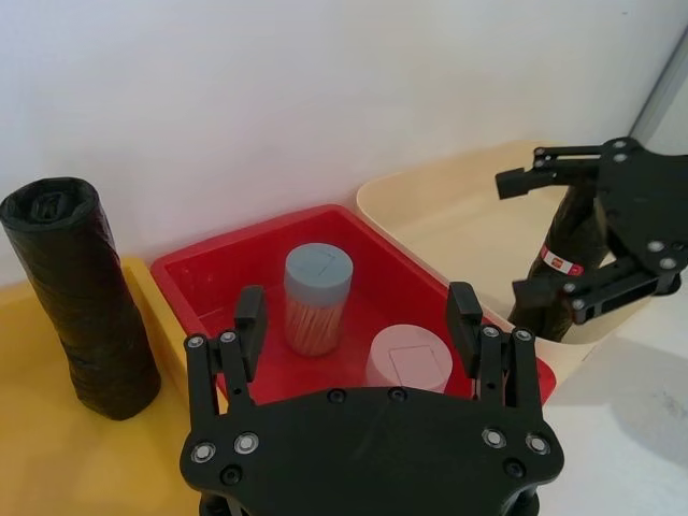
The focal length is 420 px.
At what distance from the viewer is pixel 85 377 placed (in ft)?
0.847

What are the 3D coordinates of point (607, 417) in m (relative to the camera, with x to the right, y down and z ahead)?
(0.232, 0.139, 0.367)

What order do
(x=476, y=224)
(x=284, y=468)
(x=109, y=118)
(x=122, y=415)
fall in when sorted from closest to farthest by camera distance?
(x=284, y=468) < (x=109, y=118) < (x=122, y=415) < (x=476, y=224)

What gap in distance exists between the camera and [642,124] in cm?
81.6

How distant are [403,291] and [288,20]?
0.228m

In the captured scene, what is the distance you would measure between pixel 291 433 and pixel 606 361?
0.419 metres

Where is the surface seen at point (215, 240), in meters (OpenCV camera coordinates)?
(-0.106, -0.015, 0.351)

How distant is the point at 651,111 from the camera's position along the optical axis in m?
0.798

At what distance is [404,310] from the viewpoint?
373mm

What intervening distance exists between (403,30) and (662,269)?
11.30 inches

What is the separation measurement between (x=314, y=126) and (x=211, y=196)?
0.106m

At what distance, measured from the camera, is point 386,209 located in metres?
0.469

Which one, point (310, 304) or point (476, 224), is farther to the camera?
point (476, 224)

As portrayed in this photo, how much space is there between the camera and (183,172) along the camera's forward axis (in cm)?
30.5

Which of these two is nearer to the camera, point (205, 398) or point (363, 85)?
point (205, 398)

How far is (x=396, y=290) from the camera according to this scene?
0.376 m

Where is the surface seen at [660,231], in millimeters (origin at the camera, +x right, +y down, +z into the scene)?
(144, -12, 190)

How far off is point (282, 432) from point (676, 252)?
18.5 centimetres

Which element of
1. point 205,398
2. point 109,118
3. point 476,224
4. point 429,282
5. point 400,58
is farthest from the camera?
point 476,224

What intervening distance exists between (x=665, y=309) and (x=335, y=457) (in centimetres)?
54.3

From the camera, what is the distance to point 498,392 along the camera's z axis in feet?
0.434

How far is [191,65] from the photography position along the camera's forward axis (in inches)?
10.66

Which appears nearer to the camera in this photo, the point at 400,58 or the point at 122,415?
the point at 122,415
